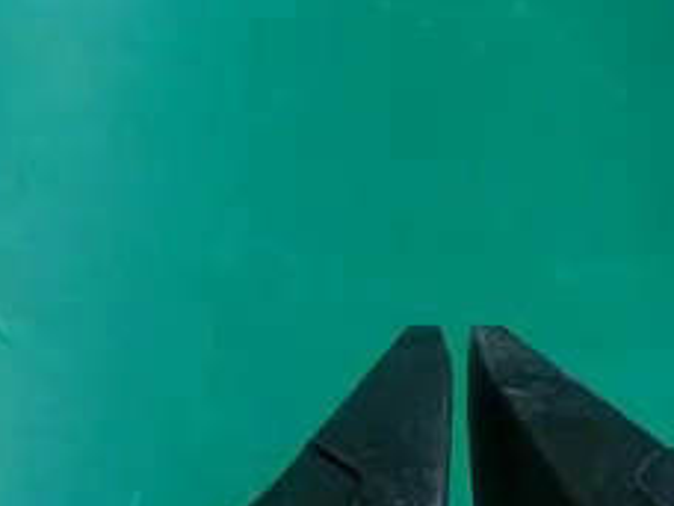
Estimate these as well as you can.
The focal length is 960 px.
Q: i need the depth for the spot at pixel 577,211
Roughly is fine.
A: 290 mm.
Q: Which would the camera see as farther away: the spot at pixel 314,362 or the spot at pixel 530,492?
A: The spot at pixel 314,362.
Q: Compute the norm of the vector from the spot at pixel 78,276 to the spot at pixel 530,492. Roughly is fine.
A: 191 mm.
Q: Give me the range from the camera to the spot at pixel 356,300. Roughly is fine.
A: 265 mm.
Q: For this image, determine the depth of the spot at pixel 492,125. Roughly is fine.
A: 292 mm.
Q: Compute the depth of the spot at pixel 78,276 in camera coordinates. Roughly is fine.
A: 251 mm.
